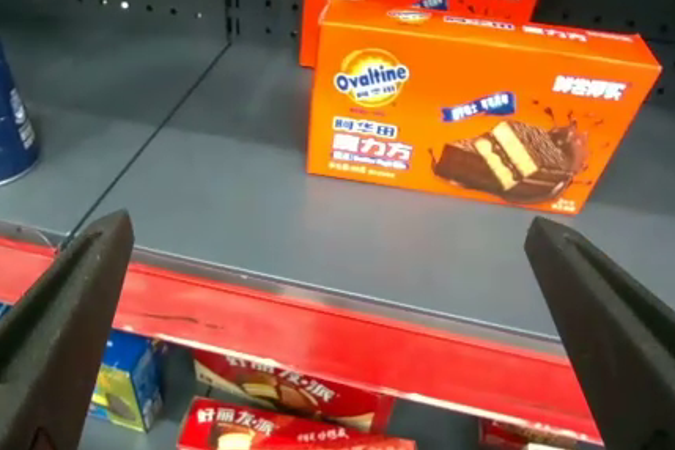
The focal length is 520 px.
Taking its longest dimension, the orange box at pixel x=475, y=109 measures about 6.5 inches.
The breadth of the orange box at pixel x=475, y=109 is about 3.9 inches.
